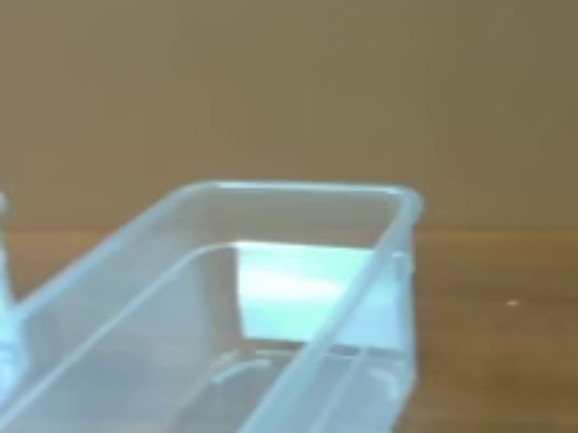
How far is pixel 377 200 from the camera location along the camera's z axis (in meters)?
0.453

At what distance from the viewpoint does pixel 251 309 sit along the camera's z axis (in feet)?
1.677

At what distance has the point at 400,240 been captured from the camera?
413 millimetres

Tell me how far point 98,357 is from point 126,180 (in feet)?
0.893

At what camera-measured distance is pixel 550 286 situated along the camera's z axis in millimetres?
542

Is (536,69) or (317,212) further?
(536,69)

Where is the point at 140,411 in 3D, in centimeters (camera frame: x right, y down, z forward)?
(-7.1, 9.7, 47.4)

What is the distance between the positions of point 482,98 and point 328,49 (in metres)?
0.104

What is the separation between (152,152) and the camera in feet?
2.238

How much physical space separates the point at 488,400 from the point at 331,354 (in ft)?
0.432

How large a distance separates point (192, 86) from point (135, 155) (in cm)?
7.2

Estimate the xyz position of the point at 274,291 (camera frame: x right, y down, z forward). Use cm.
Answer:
(-0.5, 4.0, 50.1)

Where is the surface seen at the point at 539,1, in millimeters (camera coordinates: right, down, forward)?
(154, -132, 556)

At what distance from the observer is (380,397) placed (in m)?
0.416

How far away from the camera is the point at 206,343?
0.511 meters

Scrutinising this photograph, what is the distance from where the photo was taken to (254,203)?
1.584 feet

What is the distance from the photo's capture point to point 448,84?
59.6 centimetres

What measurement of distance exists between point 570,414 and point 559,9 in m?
0.259

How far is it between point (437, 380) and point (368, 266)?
123 mm
